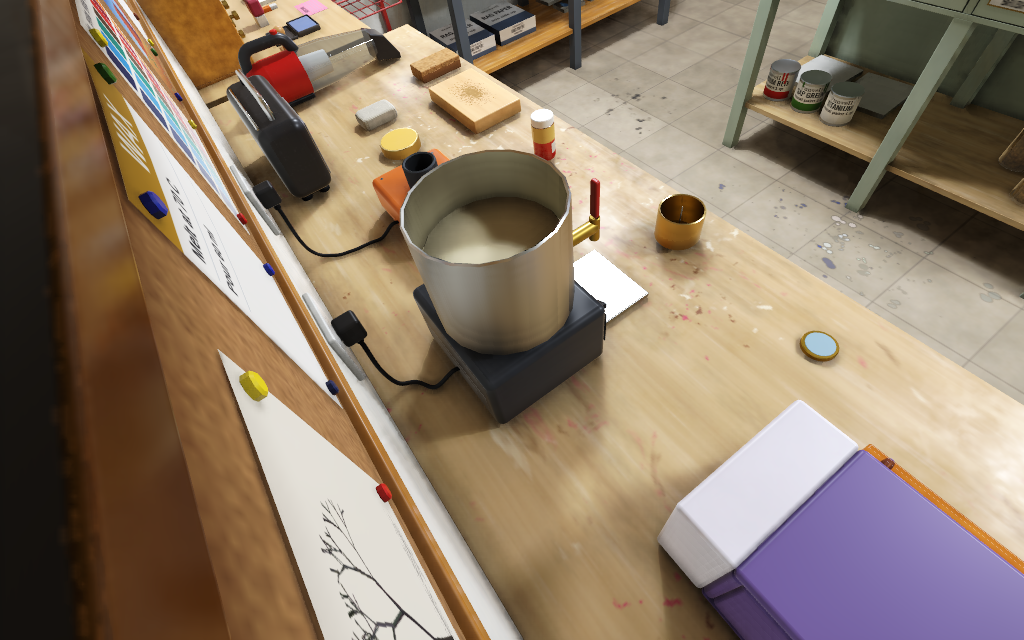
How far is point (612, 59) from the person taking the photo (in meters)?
2.780

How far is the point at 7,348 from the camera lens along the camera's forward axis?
54 mm

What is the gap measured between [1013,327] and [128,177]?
2184mm

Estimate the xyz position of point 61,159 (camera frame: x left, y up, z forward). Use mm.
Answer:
(80, 29, 83)

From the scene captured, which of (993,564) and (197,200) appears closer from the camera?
(197,200)

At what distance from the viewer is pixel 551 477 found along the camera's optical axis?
554mm

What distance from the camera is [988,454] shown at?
508mm

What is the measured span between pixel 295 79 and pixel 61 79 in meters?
1.193

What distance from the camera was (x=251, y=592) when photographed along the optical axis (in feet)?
0.224

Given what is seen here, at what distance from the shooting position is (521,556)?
20.04 inches

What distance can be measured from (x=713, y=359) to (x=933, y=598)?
321 mm

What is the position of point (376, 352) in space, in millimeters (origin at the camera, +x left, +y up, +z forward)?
(201, -48, 693)

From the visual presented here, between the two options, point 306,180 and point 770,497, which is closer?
point 770,497

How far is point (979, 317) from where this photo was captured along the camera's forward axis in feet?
5.003

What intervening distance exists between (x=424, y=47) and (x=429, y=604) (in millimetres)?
1399

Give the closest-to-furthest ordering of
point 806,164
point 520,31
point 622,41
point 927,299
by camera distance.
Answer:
point 927,299
point 806,164
point 520,31
point 622,41

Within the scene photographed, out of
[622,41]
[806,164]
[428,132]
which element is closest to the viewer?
[428,132]

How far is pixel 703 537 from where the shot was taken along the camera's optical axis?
1.230ft

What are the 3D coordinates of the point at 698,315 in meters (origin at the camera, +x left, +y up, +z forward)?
(-0.263, 0.006, 0.658)

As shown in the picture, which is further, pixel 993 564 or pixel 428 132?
pixel 428 132

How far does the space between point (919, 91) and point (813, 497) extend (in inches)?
68.31

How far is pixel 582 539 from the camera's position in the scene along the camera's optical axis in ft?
1.677

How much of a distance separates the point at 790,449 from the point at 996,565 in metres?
0.144
